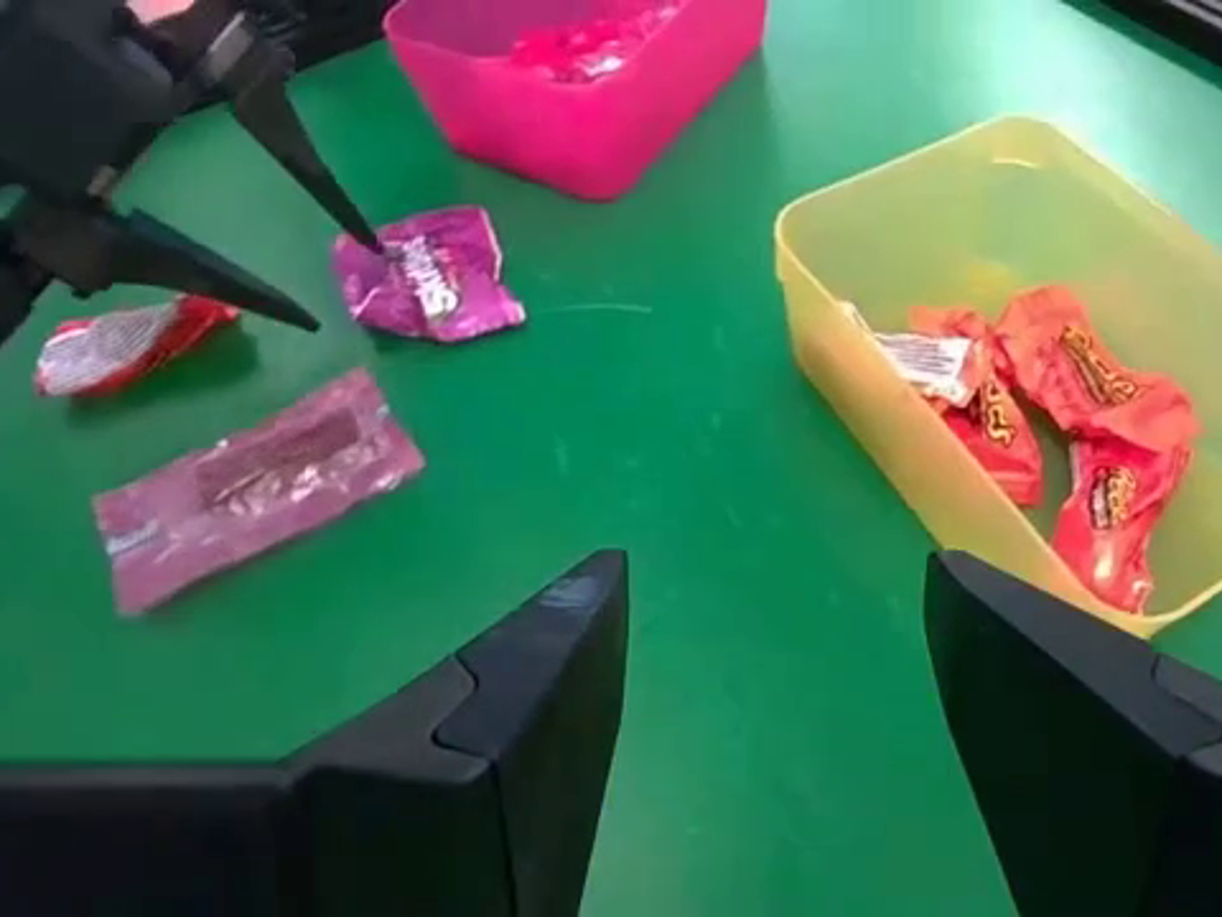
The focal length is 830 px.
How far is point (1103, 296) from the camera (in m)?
0.32
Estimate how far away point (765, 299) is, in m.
0.36
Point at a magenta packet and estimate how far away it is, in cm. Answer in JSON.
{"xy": [428, 271], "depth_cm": 36.0}
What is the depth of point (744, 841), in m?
0.24
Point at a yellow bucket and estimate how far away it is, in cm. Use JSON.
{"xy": [1106, 332], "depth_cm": 32.9}
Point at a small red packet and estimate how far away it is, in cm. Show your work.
Location: (126, 345)
Edges: (126, 310), (142, 375)
Apparent size = √((142 − 126)² + (375 − 310)²) = 67 px
True size ≈ 2.9 cm
Distance = focal length × true size ÷ apparent size = 830 × 2.9 ÷ 67 = 35.9 cm
